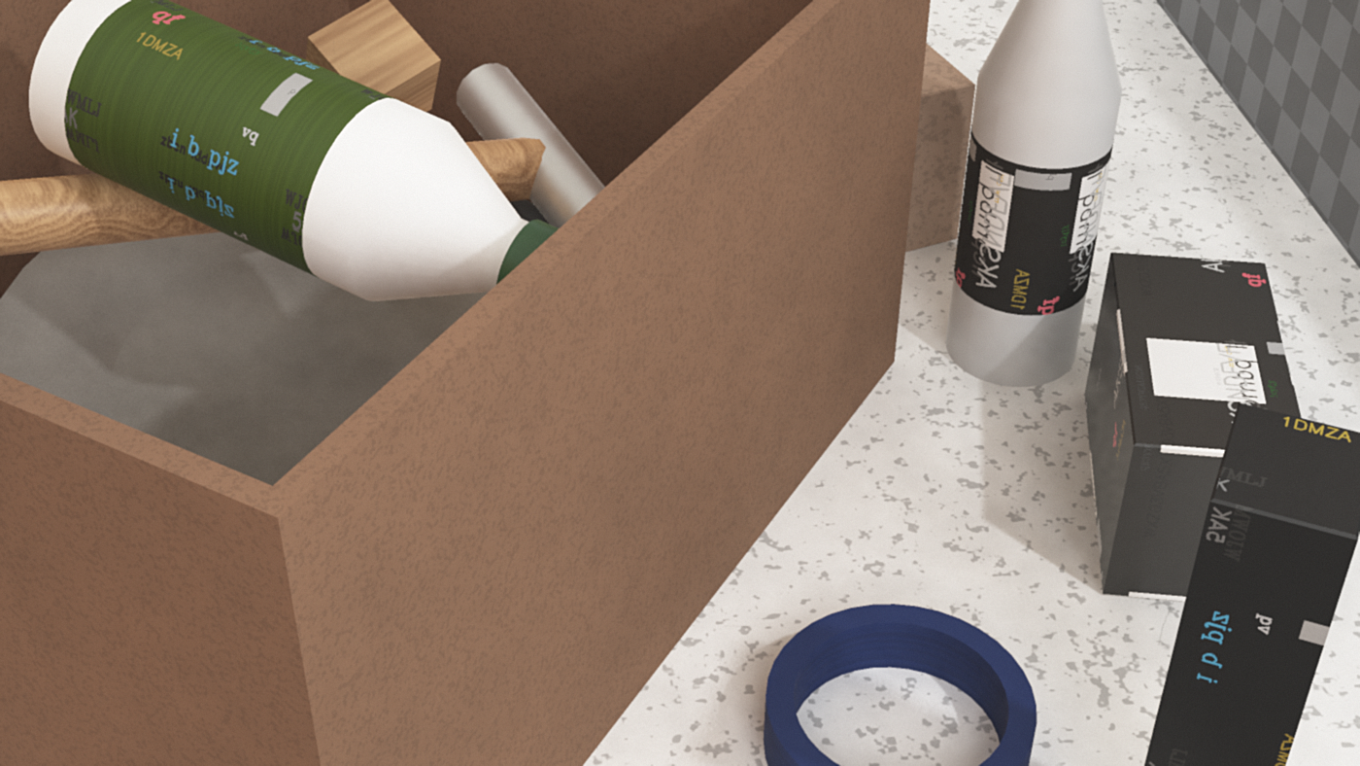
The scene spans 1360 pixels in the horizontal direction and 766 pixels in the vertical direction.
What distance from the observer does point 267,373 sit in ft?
2.264

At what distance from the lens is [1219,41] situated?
104.8cm

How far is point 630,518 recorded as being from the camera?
625mm

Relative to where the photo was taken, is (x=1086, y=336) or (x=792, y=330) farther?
(x=1086, y=336)

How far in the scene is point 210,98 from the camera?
0.590 meters

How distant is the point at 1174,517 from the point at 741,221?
209 millimetres

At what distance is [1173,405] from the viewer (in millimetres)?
696

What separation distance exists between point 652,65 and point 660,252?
0.826 ft

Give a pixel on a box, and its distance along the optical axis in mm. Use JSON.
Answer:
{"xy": [1173, 405], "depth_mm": 696}

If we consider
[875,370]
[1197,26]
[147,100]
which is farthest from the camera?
[1197,26]

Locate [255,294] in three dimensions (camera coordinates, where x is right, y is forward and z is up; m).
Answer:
(-0.166, 0.716, 0.035)

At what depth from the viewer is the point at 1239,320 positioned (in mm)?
740

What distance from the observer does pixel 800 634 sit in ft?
2.215

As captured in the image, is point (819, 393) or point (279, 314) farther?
point (819, 393)

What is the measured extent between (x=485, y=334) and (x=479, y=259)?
0.092 metres

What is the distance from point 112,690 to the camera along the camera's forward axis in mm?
525

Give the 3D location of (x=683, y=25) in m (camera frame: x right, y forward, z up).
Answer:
(0.001, 0.790, 0.154)

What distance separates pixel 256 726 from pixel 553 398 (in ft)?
0.415
